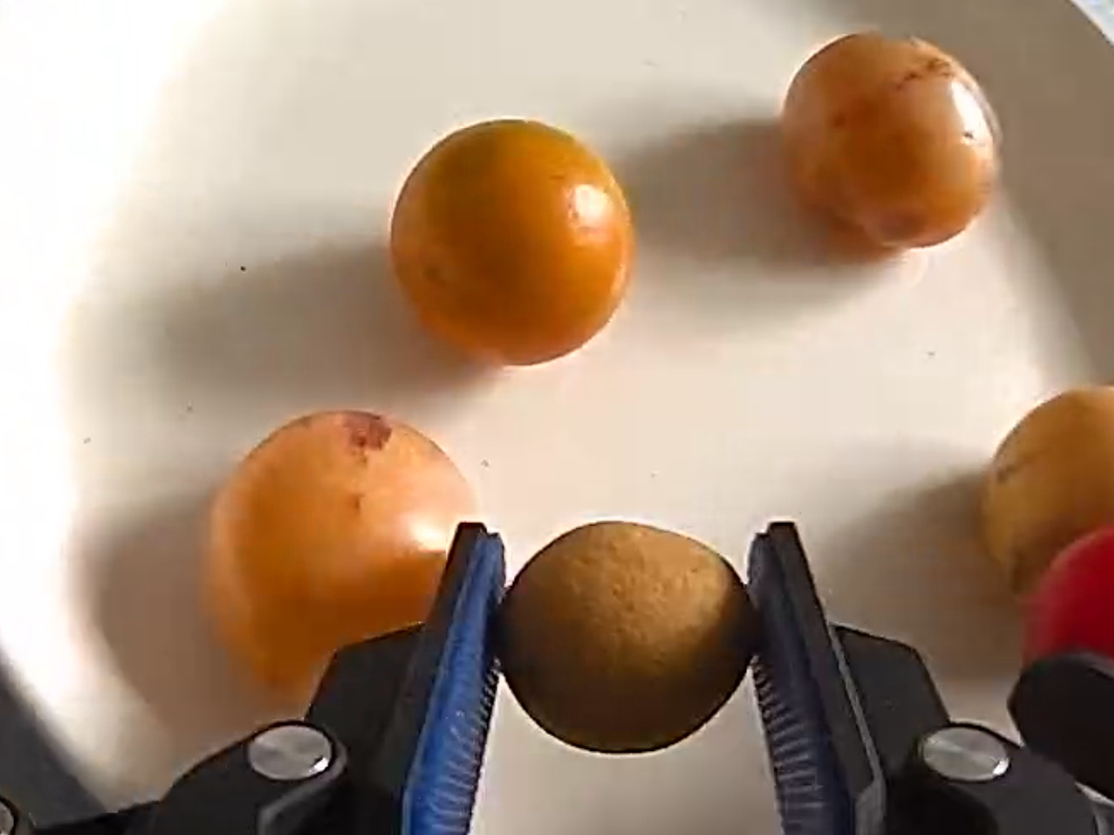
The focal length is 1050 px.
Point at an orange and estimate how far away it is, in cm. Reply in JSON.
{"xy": [510, 226], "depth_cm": 15.1}
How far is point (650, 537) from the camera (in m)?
0.12
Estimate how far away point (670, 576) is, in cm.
11.0
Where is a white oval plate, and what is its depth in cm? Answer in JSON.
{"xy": [176, 132], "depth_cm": 17.5}
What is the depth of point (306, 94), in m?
0.19
